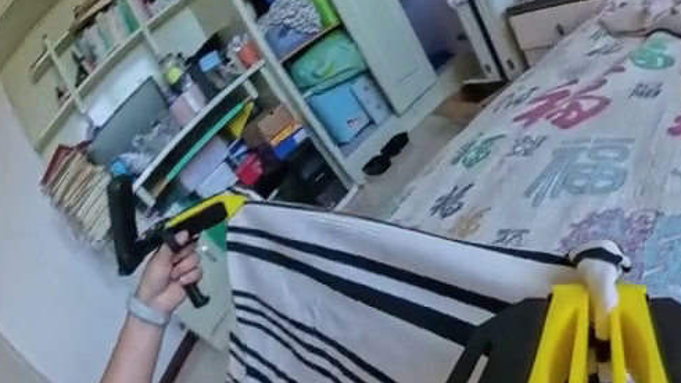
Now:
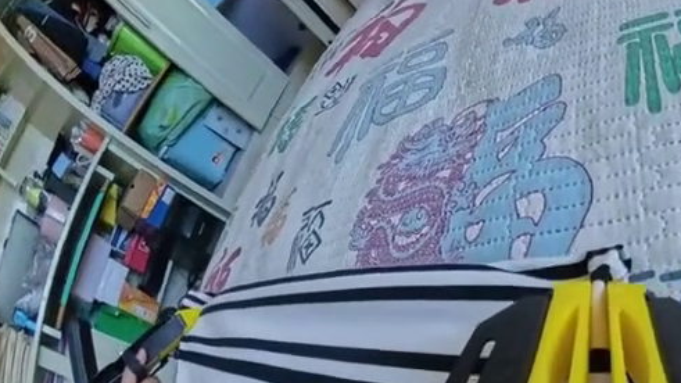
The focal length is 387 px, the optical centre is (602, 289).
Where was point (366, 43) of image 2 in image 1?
[556, 112]
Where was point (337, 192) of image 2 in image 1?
[534, 227]
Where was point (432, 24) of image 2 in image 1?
[616, 124]
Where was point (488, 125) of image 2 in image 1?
[655, 230]
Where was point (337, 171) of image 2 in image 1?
[534, 212]
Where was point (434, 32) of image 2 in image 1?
[618, 134]
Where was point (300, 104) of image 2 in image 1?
[486, 134]
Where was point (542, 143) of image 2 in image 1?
out of view
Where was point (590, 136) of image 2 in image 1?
out of view
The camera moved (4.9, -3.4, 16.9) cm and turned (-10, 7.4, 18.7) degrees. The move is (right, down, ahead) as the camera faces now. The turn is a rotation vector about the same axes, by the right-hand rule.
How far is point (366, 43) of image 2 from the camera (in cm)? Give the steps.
Same point in image 1: (556, 112)
Lens distortion: too large to triangulate
Depth ≈ 43.7 cm
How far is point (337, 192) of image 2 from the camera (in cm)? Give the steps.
Same point in image 1: (534, 227)
Lens distortion: too large to triangulate
Depth ≈ 29.0 cm
